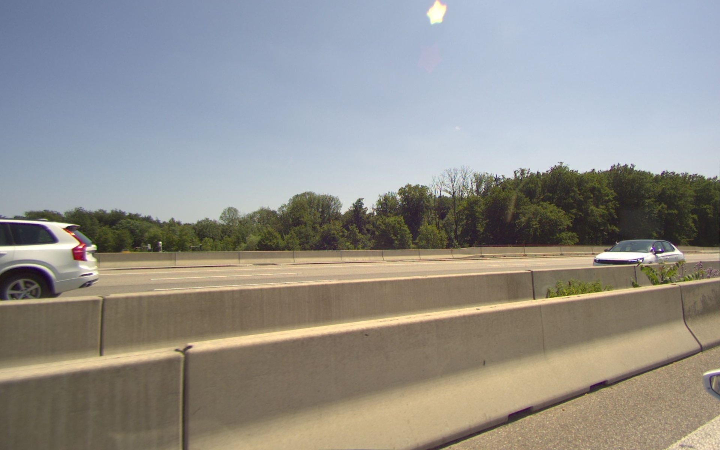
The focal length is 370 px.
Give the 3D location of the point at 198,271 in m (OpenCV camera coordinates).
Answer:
(-3.91, 1.00, 8.80)

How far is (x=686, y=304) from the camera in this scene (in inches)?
199

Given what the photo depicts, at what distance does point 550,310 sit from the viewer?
3.52 meters

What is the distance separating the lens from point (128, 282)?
7.96 metres

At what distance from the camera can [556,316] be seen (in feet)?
11.6

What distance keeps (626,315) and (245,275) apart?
40.9 feet

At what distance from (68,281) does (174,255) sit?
1966mm

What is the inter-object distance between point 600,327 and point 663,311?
1.50 metres

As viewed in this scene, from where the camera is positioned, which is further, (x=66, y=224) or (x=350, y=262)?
(x=350, y=262)

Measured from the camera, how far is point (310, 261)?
23.8 metres

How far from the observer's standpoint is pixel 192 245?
876cm

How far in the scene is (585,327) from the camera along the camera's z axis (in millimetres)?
3804

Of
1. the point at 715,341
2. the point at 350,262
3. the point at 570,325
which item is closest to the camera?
the point at 570,325

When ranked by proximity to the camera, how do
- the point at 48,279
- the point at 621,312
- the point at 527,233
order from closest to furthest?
the point at 621,312 < the point at 48,279 < the point at 527,233

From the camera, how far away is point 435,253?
30.7 meters

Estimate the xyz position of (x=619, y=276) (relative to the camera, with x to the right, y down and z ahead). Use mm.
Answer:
(5412, 990, 7783)

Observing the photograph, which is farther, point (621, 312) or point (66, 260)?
point (66, 260)

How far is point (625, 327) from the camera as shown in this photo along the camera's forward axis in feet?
13.8

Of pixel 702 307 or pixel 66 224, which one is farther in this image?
pixel 66 224

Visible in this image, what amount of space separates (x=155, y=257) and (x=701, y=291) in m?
9.97

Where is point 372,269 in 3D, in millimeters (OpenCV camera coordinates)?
(454, 1852, 17249)

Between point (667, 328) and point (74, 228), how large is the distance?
10417 millimetres

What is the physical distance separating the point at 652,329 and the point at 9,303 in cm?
1102
